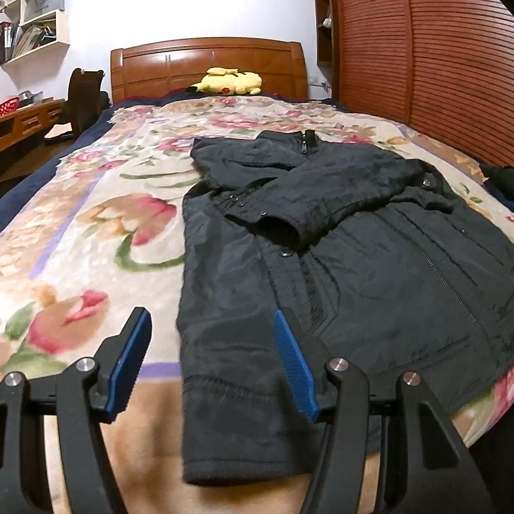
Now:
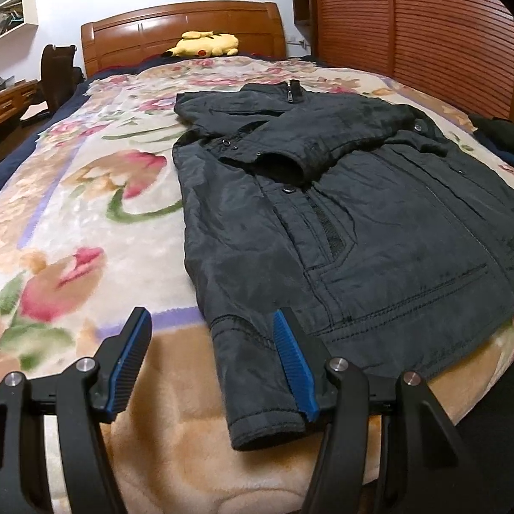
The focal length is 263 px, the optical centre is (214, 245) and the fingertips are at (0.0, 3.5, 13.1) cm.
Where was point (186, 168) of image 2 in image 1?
[191, 225]
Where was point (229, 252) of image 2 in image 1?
[215, 317]
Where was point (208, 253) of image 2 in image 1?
[197, 316]
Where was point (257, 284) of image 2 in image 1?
[235, 351]
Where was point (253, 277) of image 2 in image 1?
[232, 344]
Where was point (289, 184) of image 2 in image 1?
[287, 247]
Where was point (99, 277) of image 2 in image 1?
[101, 322]
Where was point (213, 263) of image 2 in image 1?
[199, 326]
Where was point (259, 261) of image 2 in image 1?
[241, 329]
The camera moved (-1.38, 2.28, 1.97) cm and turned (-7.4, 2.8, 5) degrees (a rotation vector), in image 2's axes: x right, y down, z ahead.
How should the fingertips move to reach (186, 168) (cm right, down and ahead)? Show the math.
Match in image 1: (191, 225)
Lens distortion: too large to triangulate
Depth ≈ 27.0 cm
Right of the camera ≈ -2.9 cm
Down from the camera ≈ -8.1 cm
From the fingertips = (right, down, depth) − fingertips = (-2.9, -8.1, 27.0) − (0.0, 3.5, 13.1) = (-2.9, -11.6, 13.9) cm
Between the fingers? no
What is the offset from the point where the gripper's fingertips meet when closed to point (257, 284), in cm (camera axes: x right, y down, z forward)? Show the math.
Match in image 1: (235, 351)
Lens distortion: small
With the camera's turn undone = (235, 351) rotated by (7.4, -2.8, -5) degrees = (229, 311)
Parallax in x = 229 − 257 = -28 px
Pixels from centre = 229 − 214 = 15 px
Depth = (focal length × move right − pixels from centre × move ahead) ÷ parallax = (263 × (-1.38) − 15 × 1.97) ÷ (-28) = (-362.94 − 29.55) ÷ (-28) = -392.49 ÷ (-28) = 14.0 cm
Right of the camera = (x − centre x) × depth ÷ focal length = (257 − 214) × 14.0 ÷ 263 = 2.3 cm
Down from the camera = (y − centre y) × depth ÷ focal length = (284 − 245) × 14.0 ÷ 263 = 2.1 cm
From the fingertips = (right, down, depth) − fingertips = (2.3, 2.1, 14.0) − (0.0, 3.5, 13.1) = (2.3, -1.4, 0.9) cm
Between the fingers? maybe
